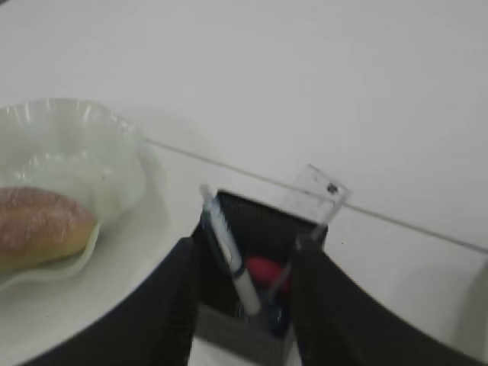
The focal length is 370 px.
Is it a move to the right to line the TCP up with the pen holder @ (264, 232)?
yes
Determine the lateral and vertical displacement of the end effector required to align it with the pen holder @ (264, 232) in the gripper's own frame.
right 1.7 centimetres / down 6.8 centimetres
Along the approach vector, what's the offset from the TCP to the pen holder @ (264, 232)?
10.9 centimetres
